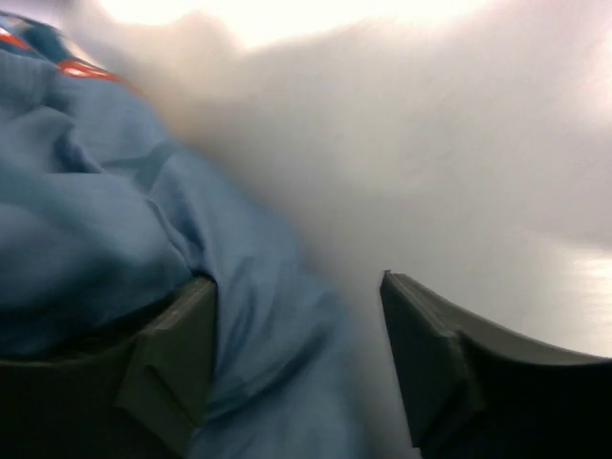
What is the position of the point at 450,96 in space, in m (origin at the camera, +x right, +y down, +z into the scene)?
(0.069, -0.062, 0.176)

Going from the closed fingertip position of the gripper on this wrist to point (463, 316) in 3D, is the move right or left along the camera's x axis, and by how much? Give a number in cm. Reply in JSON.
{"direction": "right", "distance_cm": 4.3}

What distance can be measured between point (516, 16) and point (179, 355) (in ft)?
0.572

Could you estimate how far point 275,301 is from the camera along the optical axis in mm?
159

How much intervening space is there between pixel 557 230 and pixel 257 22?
21.2 centimetres

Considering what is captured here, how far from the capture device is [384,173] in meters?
0.214

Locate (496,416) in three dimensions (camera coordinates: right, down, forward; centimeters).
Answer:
(3.2, 3.1, 6.2)

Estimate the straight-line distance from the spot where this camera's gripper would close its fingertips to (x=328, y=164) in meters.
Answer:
0.110

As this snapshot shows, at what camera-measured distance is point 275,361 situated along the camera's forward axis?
149 mm

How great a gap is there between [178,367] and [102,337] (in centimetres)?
2.2

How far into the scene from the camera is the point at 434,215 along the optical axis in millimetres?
201

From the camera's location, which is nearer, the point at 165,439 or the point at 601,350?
the point at 165,439

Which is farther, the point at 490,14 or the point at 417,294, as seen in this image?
the point at 490,14

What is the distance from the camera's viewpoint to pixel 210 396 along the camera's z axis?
13.2 centimetres

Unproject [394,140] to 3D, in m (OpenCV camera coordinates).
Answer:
(0.049, -0.048, 0.204)

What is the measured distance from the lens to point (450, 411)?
81mm

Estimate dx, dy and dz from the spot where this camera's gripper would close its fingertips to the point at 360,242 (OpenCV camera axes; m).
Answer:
(0.039, -0.010, 0.091)

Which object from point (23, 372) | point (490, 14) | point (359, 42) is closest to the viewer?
point (23, 372)

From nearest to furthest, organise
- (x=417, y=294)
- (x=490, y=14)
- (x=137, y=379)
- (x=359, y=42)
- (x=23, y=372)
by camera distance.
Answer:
1. (x=23, y=372)
2. (x=137, y=379)
3. (x=417, y=294)
4. (x=490, y=14)
5. (x=359, y=42)

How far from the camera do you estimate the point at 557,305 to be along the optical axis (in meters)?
0.171

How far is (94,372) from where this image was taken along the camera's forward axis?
0.192 feet

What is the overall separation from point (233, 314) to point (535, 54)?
0.514 ft

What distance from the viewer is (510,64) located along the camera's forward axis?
0.156m

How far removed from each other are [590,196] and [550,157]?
0.86 inches

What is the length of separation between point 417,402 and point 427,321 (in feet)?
0.088

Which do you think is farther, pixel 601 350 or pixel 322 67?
pixel 322 67

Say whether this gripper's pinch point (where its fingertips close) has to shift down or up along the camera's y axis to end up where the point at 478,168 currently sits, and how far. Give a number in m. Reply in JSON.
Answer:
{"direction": "up", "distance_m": 0.047}
